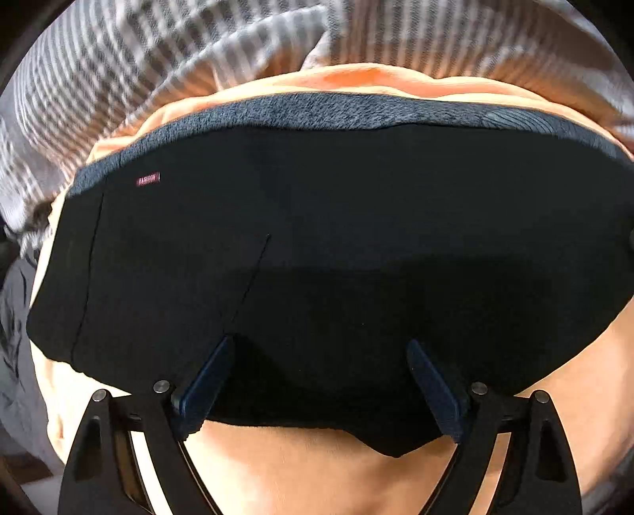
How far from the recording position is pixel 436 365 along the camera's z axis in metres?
0.08

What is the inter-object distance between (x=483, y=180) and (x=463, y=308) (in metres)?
0.08

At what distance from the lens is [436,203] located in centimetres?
11.5

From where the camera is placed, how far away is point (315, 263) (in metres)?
0.12

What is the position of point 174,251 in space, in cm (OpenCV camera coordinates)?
(-7.9, -1.0, 12.2)

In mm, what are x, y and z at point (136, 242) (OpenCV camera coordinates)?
(-112, -16, 125)

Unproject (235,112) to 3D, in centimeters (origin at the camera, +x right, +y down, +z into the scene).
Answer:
(-5.1, -9.9, 12.8)

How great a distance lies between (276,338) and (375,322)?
0.05 m

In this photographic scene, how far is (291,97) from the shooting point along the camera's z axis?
0.407 feet

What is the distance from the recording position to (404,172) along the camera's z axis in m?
0.12

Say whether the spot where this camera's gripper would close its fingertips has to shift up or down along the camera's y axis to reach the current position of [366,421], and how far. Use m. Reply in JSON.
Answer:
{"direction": "down", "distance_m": 0.037}

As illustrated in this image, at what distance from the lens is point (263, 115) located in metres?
0.13

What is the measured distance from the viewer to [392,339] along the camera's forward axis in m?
0.10

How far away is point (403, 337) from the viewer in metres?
0.10

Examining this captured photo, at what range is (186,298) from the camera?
0.381ft

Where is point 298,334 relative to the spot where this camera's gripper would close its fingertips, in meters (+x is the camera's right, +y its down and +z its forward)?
(-0.007, -0.005, -0.021)

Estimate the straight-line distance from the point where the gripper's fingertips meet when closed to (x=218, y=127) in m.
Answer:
0.14

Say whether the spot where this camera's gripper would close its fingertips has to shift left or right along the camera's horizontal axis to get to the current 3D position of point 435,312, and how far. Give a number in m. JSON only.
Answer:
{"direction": "right", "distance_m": 0.058}

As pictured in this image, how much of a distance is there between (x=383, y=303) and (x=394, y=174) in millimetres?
68

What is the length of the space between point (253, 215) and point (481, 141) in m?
0.15

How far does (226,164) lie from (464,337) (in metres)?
0.16
